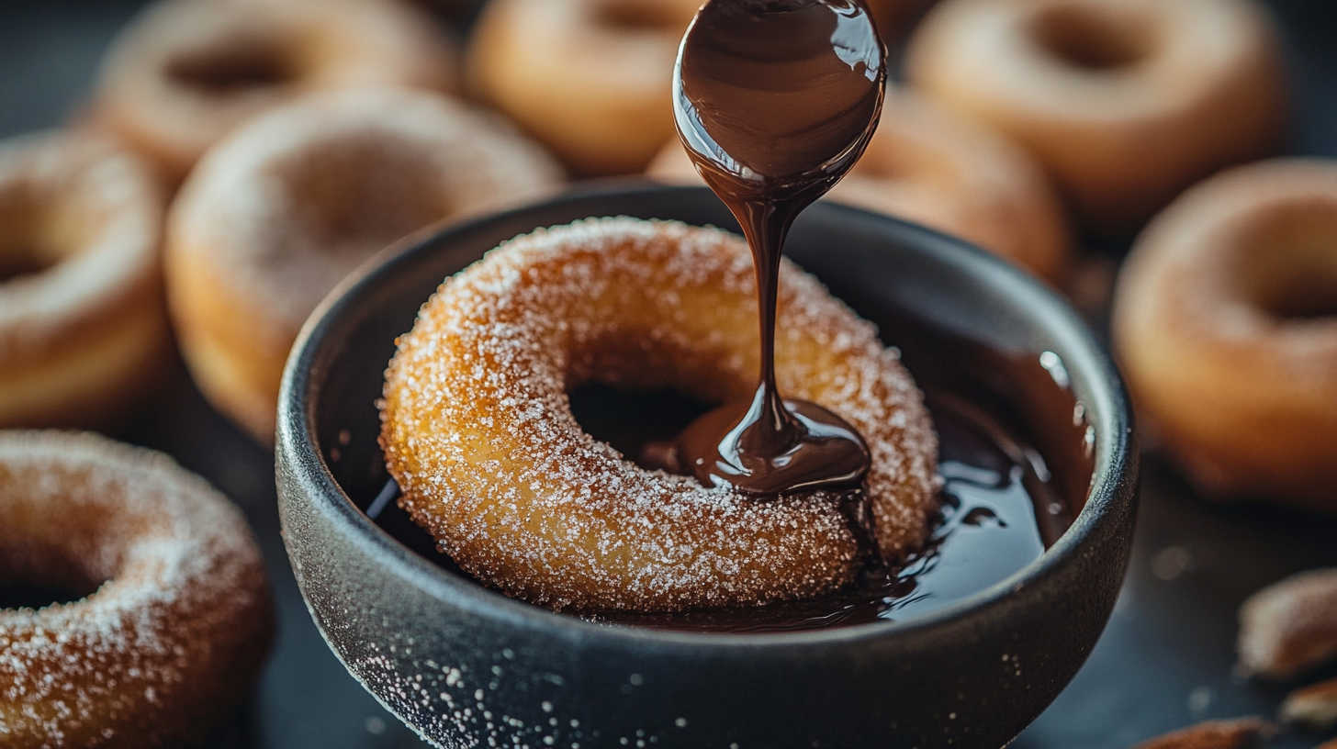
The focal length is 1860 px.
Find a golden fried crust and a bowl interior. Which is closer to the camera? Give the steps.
Golden fried crust: at (582, 487), depth: about 26.6 cm
Bowl interior: at (836, 245), depth: about 32.4 cm
Comparison: 26.6 < 32.4
Closer to the camera: golden fried crust
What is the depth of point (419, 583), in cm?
24.6
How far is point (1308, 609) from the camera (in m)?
0.368
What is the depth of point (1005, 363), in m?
0.310
